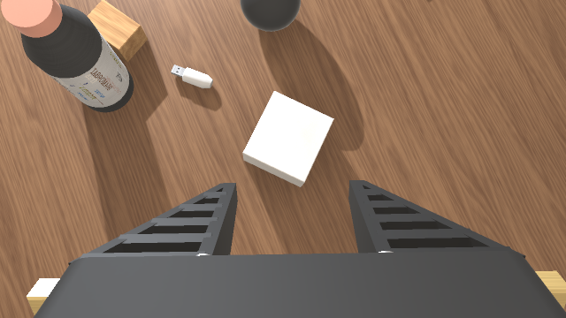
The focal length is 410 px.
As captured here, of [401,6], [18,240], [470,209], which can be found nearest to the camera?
[18,240]

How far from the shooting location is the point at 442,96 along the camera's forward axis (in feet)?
1.338

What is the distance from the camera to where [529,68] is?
0.420m

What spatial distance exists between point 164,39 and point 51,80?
111 mm

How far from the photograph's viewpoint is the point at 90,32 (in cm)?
29.1

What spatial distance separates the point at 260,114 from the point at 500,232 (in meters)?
0.251

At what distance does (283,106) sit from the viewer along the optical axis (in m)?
0.360

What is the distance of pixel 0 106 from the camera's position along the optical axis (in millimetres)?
377

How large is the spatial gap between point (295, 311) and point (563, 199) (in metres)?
0.428

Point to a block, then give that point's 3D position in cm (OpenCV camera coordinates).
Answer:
(287, 139), at (0.4, -1.7, 35.5)

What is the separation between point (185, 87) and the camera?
39.2 centimetres

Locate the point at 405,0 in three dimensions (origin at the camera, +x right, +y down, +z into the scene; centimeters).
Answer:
(12.6, -16.4, 42.6)

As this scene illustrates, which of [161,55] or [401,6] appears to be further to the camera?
[401,6]

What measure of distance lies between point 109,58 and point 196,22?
0.112 meters

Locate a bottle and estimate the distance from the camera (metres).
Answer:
[71,52], 0.281 metres

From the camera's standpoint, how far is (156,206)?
36.9 centimetres

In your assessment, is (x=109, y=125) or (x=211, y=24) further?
(x=211, y=24)

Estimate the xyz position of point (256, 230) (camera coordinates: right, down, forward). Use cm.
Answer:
(-2.4, 6.5, 37.1)

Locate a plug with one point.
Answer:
(193, 77)

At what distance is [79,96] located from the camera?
0.342 metres
